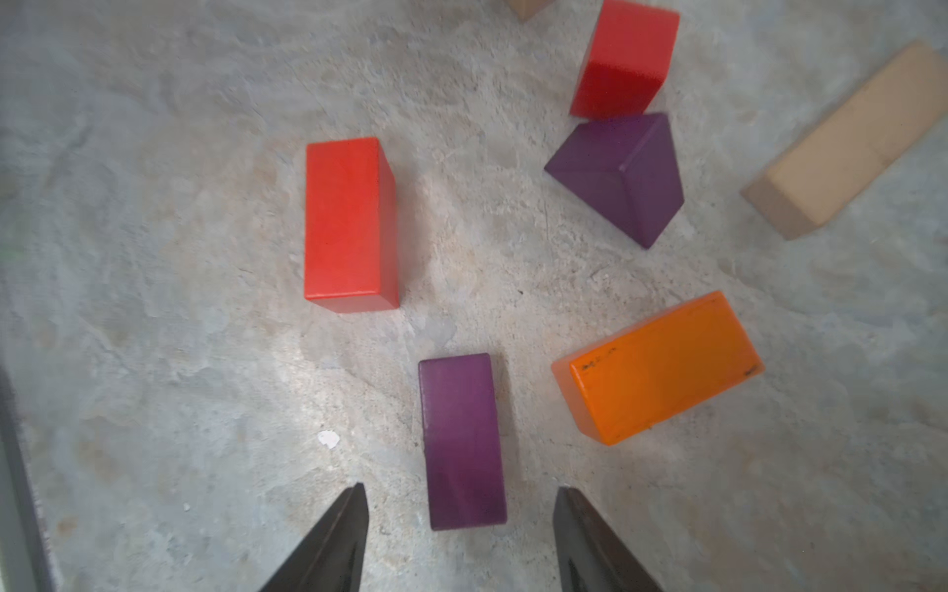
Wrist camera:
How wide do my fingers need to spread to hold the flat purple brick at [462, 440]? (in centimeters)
Roughly 3 centimeters.
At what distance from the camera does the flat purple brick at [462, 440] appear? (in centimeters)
It's roughly 13 centimeters from the lens.
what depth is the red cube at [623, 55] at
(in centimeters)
About 13 centimeters.
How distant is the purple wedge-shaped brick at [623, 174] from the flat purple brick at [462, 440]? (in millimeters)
Around 112 millimeters, point to point.
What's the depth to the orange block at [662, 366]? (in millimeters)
Around 112 millimeters.
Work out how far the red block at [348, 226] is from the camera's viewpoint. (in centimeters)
The red block at [348, 226] sits about 13 centimeters away.
